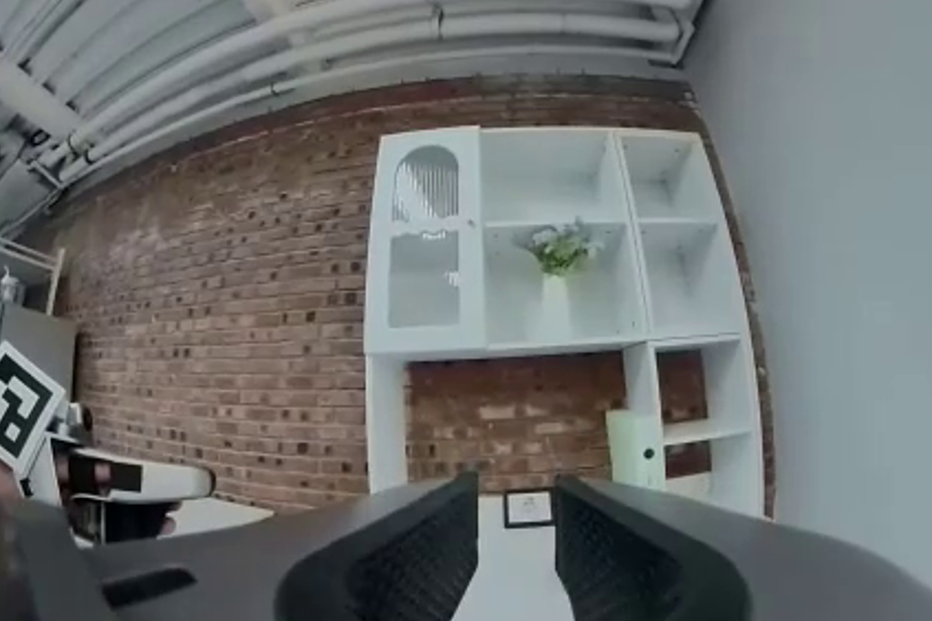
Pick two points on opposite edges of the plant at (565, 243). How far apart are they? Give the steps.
Actual span ≈ 15.8 cm
Opposite edges: (538, 262), (588, 229)
Apparent span = sqrt((588 - 538)^2 + (262 - 229)^2) = 60 px
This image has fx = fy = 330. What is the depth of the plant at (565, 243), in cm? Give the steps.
Depth = focal length * actual span / apparent span = 330 * 15.8 / 60 = 86.9 cm
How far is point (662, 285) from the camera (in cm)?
109.4
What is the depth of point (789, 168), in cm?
89.1
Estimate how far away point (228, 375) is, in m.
1.133
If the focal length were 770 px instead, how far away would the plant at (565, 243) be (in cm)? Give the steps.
Depth = focal length * actual span / apparent span = 770 * 15.8 / 60 = 202.8 cm
